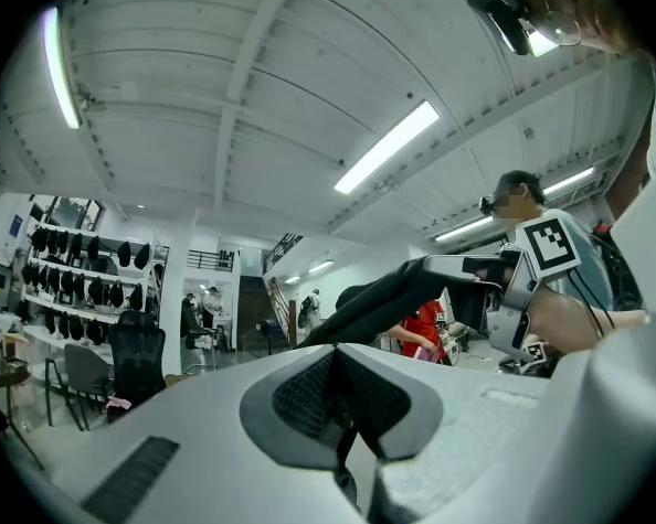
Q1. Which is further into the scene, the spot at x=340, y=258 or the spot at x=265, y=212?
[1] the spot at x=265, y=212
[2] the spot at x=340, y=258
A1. 2

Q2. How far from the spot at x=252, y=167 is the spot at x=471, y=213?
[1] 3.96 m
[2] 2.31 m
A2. 1

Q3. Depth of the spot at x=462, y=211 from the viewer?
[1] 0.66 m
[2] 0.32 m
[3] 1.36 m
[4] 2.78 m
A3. 4

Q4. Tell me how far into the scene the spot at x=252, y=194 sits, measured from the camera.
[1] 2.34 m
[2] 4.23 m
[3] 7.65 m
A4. 1

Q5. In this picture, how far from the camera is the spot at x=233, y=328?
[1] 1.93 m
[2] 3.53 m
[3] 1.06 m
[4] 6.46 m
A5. 2

